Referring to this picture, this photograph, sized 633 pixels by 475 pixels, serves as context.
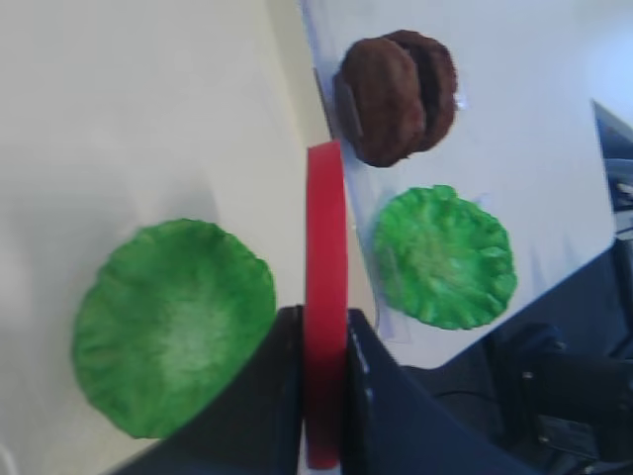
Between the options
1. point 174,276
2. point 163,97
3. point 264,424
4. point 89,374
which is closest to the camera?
point 264,424

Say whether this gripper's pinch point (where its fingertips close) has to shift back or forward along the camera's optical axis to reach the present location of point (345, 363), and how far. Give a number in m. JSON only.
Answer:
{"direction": "back", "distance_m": 0.029}

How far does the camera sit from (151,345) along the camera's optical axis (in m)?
0.261

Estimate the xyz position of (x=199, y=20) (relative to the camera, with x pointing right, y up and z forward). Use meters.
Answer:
(-0.077, 0.127, 0.318)

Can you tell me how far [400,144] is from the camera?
0.320 metres

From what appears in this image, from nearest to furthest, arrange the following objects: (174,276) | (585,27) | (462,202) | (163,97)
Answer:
(174,276) → (163,97) → (462,202) → (585,27)

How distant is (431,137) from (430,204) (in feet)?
0.185

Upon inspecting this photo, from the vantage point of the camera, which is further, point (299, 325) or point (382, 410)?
point (299, 325)

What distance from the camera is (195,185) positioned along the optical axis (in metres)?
0.308

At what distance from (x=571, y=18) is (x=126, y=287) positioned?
1.915ft

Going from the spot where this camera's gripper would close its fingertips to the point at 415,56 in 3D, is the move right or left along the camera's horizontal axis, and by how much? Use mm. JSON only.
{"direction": "right", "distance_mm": 63}

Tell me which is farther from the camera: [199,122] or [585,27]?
[585,27]

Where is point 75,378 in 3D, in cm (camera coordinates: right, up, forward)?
(-12.9, -8.7, 26.0)

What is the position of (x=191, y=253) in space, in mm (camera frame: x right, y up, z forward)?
(-72, -22, 277)

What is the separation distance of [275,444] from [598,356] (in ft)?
1.610

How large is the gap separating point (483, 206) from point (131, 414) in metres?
0.357

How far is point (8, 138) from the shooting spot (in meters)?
0.254

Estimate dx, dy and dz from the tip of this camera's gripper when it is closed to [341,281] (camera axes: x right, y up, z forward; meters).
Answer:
(0.004, 0.015, -0.029)

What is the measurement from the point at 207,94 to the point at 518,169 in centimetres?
34.3

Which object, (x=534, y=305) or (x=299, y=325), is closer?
(x=299, y=325)

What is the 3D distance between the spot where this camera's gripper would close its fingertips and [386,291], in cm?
25.4

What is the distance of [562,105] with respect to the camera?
0.561 metres

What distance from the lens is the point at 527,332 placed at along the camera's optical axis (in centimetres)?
50.0

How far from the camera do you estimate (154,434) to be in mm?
258

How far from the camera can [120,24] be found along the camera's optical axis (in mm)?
290

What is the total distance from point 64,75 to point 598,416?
49.1 centimetres

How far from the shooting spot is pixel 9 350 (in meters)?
0.245
